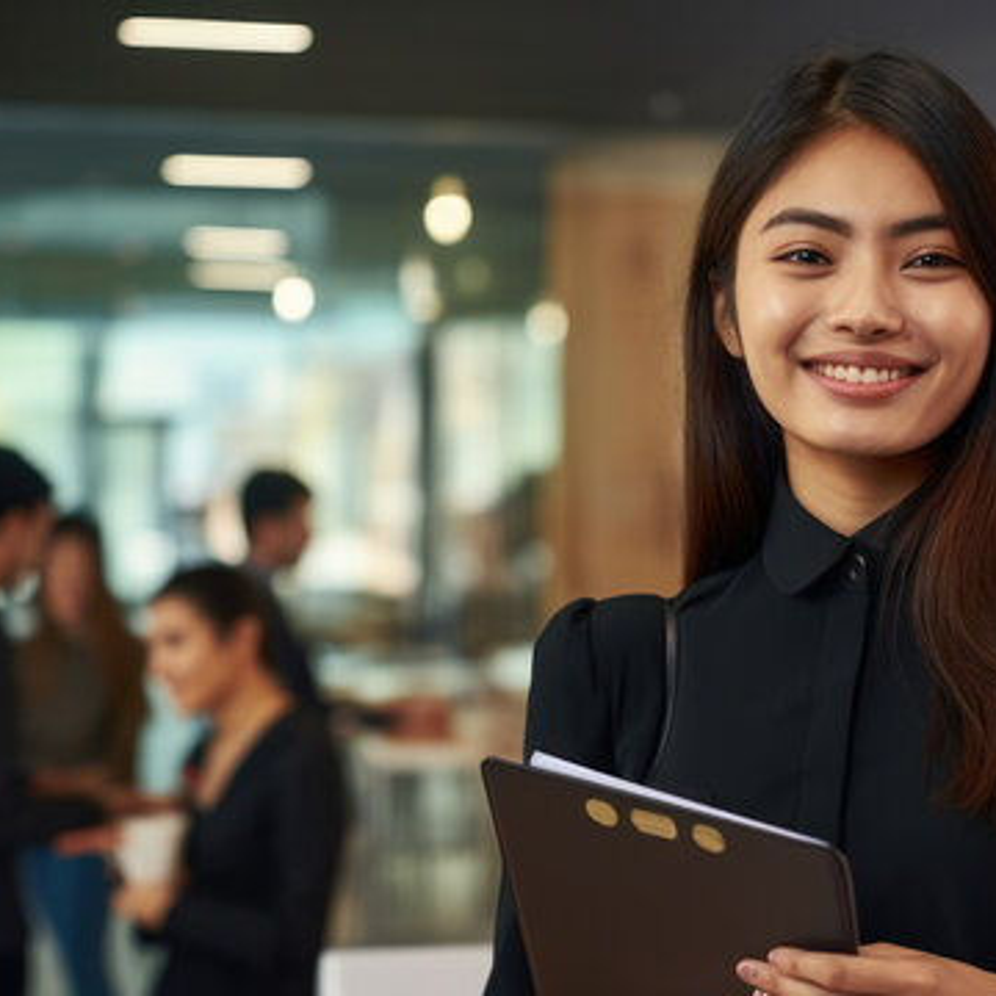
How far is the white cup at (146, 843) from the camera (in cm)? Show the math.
Endpoints: (150, 813), (149, 885)
Actual size ≈ 13.6 cm
Size in the image = √((150 − 149)² + (885 − 813)²) = 72 px
Focal length ≈ 2010 px
Distance = focal length × actual size / size in the image = 2010 × 13.6 / 72 = 379.7 cm
